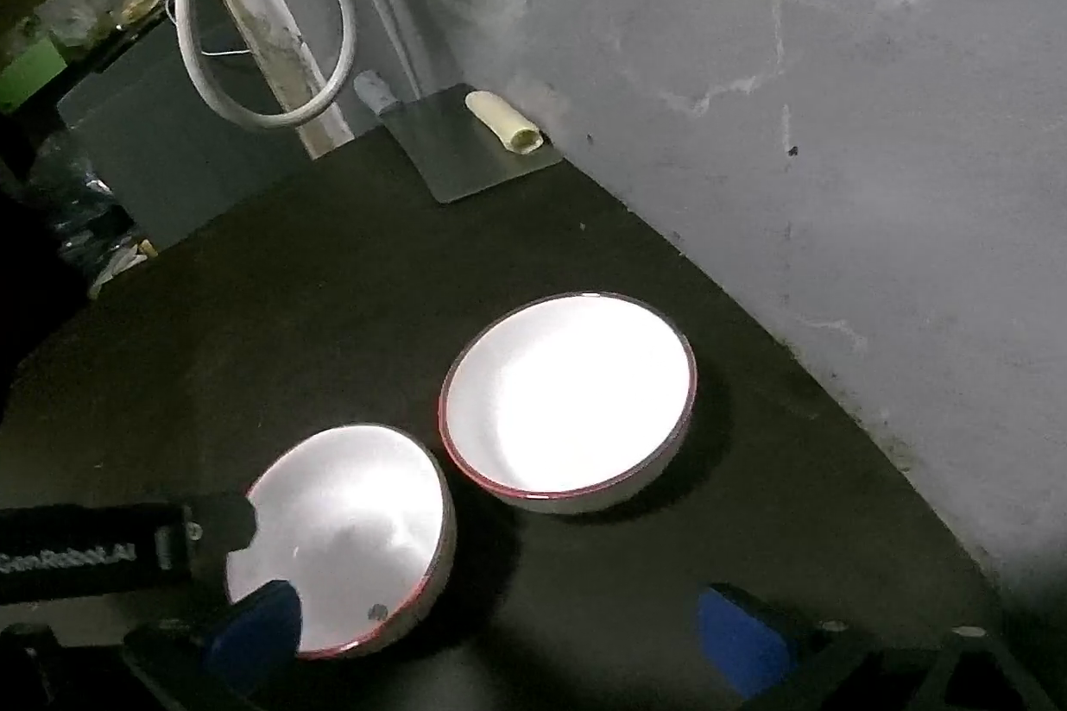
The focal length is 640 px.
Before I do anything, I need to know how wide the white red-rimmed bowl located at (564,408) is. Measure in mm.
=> 83 mm
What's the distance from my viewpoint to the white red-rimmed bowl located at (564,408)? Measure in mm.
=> 218 mm
